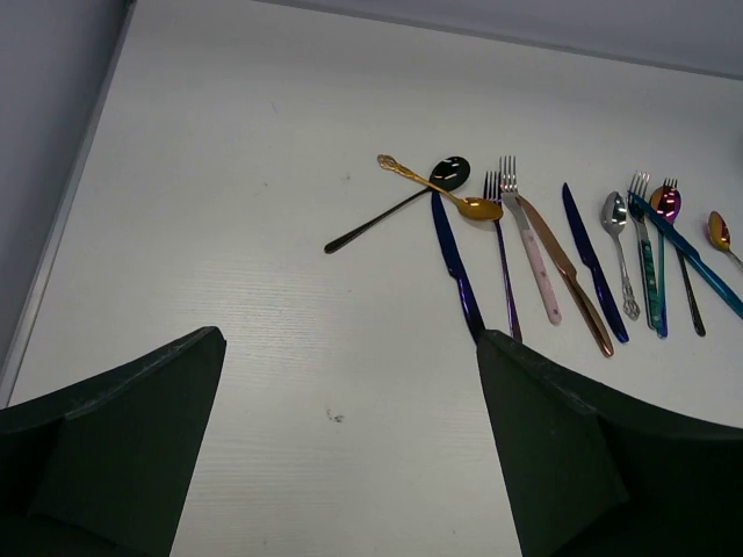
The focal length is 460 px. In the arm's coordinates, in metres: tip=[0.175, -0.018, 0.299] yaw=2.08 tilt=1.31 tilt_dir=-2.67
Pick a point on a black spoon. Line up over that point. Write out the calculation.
Black spoon: pixel (449, 173)
Going straight down, the gripper lands at: (307, 433)
Gap right in the image ≈ 0.148 m
Gap up in the image ≈ 0.295 m
Image right, in the arm's axes = (cos(yaw), sin(yaw)) = (cos(2.08), sin(2.08)) = (-0.487, 0.873)
Image up, in the arm's axes = (-sin(yaw), cos(yaw)) = (-0.873, -0.487)
Move = gap right * image right + gap up * image up = 0.148 * (-0.487, 0.873) + 0.295 * (-0.873, -0.487) = (-0.330, -0.014) m
New position = tip + move = (0.175, -0.018) + (-0.330, -0.014) = (-0.155, -0.032) m
Length of the move = sqrt((-0.330)^2 + (-0.014)^2) = 0.330 m
Lined up before the move (within 0.02 m)? 0.330 >= 0.02, so no
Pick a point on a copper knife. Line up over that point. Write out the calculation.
Copper knife: pixel (565, 267)
Going straight down, the gripper lands at: (307, 433)
Gap right in the image ≈ 0.287 m
Gap up in the image ≈ 0.192 m
Image right, in the arm's axes = (cos(yaw), sin(yaw)) = (cos(2.08), sin(2.08)) = (-0.487, 0.873)
Image up, in the arm's axes = (-sin(yaw), cos(yaw)) = (-0.873, -0.487)
Move = gap right * image right + gap up * image up = 0.287 * (-0.487, 0.873) + 0.192 * (-0.873, -0.487) = (-0.307, 0.157) m
New position = tip + move = (0.175, -0.018) + (-0.307, 0.157) = (-0.132, 0.139) m
Length of the move = sqrt((-0.307)^2 + 0.157^2) = 0.345 m
Lined up before the move (within 0.02 m)? 0.345 >= 0.02, so no
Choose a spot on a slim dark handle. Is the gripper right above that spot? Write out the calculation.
Slim dark handle: pixel (339, 243)
Going straight down, the gripper lands at: (307, 433)
Gap right in the image ≈ 0.022 m
Gap up in the image ≈ 0.199 m
Image right, in the arm's axes = (cos(yaw), sin(yaw)) = (cos(2.08), sin(2.08)) = (-0.487, 0.873)
Image up, in the arm's axes = (-sin(yaw), cos(yaw)) = (-0.873, -0.487)
Move = gap right * image right + gap up * image up = 0.022 * (-0.487, 0.873) + 0.199 * (-0.873, -0.487) = (-0.184, -0.078) m
New position = tip + move = (0.175, -0.018) + (-0.184, -0.078) = (-0.009, -0.096) m
Length of the move = sqrt((-0.184)^2 + (-0.078)^2) = 0.200 m
Lined up (within 0.02 m)? 0.200 >= 0.02, so no
